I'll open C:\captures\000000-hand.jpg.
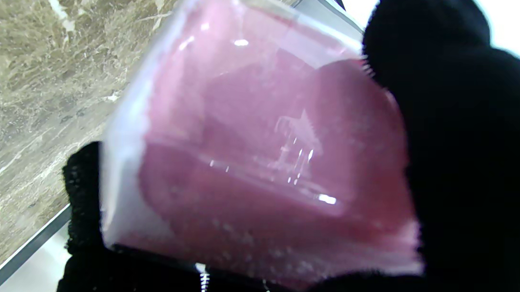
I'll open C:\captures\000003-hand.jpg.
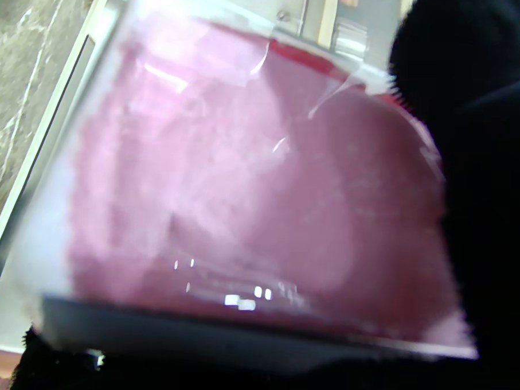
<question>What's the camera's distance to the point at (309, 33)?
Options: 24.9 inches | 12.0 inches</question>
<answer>24.9 inches</answer>
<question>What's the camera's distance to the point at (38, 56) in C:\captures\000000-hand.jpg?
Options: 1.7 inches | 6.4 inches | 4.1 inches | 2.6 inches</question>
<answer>6.4 inches</answer>
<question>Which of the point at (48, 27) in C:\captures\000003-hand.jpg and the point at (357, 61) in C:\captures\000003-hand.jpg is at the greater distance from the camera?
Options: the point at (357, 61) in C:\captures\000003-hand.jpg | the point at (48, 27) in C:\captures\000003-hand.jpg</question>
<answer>the point at (357, 61) in C:\captures\000003-hand.jpg</answer>
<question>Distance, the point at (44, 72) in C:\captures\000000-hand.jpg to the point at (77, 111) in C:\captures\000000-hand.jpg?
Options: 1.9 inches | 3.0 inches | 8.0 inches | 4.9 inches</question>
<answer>3.0 inches</answer>
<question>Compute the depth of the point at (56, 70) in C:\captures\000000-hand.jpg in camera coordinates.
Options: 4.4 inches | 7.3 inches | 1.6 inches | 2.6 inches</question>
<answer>7.3 inches</answer>
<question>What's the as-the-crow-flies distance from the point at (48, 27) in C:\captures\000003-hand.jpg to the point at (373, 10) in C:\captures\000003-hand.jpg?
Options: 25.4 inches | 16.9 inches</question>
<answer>25.4 inches</answer>
